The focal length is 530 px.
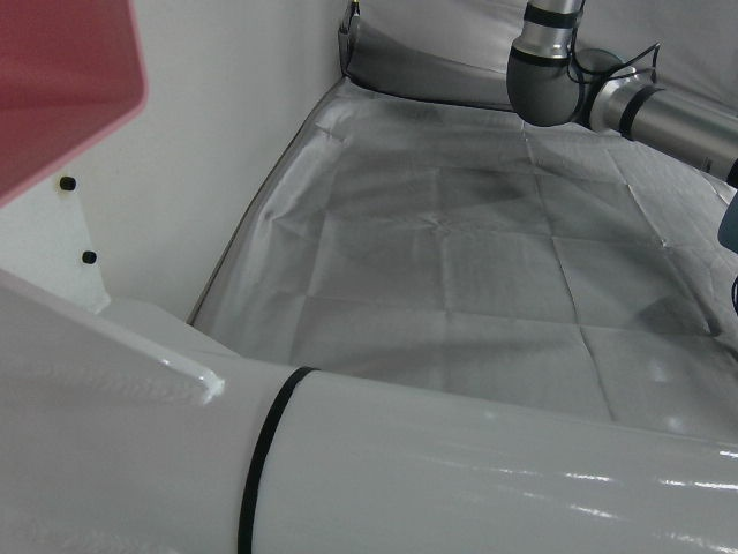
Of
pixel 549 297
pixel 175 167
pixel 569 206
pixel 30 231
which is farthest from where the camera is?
pixel 569 206

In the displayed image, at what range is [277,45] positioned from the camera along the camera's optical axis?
80.6cm

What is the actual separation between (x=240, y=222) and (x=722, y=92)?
117.1cm

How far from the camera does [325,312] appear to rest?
27.83 inches

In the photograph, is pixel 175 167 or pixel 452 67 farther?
pixel 452 67

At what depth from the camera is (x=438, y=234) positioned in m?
0.865

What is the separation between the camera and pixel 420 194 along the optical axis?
3.148ft

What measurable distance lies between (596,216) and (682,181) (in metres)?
0.282

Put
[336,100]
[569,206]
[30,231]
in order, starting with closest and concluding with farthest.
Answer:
[30,231], [569,206], [336,100]

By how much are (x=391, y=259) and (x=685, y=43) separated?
93.2 centimetres

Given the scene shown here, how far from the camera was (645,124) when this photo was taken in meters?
0.857

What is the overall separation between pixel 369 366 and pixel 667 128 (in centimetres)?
61.4

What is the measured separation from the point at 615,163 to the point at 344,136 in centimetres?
57.6

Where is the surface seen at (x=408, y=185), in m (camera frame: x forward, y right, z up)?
(0.981, 0.070, 0.169)

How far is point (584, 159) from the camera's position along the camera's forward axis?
3.707ft

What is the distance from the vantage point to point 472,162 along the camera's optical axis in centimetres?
107.5

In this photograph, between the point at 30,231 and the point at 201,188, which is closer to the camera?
the point at 30,231

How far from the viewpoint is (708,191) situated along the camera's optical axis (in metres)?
1.071

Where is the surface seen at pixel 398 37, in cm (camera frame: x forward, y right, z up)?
(132.6, 6.9, 59.7)

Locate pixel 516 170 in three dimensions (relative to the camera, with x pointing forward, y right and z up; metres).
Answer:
(1.066, 0.291, 0.214)

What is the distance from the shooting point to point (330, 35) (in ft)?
3.679

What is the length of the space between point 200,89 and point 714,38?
1.171m

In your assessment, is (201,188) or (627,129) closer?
(201,188)
